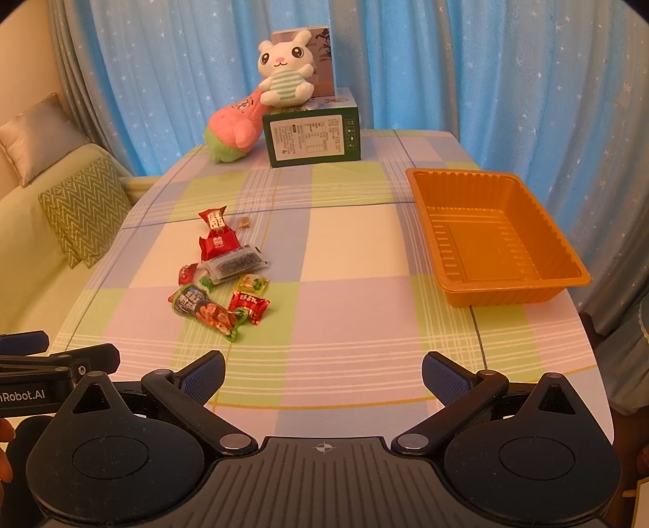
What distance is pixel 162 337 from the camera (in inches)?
14.18

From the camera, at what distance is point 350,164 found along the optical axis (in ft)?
2.06

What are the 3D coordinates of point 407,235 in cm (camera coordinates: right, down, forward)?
(12.8, -7.0, 45.3)

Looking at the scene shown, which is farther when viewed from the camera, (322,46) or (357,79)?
(357,79)

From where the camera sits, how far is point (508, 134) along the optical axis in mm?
729

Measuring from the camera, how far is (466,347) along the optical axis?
0.31 metres

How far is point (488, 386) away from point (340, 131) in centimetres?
61.8

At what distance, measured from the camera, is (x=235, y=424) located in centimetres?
27.7

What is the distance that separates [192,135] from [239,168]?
25.92 inches

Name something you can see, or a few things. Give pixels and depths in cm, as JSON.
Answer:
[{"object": "patterned cushion", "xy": [81, 207], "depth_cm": 96.0}, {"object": "green box", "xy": [312, 137], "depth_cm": 59.9}, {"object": "empty orange tray", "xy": [458, 291], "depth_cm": 28.7}, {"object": "grey sachet", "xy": [235, 264], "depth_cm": 40.1}, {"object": "white plush bunny", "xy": [283, 73], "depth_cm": 52.9}, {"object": "pink plush", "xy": [235, 126], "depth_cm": 63.4}]

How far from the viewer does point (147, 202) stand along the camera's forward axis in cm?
62.3

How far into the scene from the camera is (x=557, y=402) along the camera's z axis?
0.211ft

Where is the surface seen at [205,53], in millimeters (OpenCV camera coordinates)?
(-406, -780, 771)

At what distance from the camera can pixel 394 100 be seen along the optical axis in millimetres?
820

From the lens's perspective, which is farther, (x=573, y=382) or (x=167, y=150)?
(x=167, y=150)

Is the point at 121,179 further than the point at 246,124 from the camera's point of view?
Yes

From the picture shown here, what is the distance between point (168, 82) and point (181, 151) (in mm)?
351

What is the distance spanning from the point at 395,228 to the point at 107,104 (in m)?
1.50
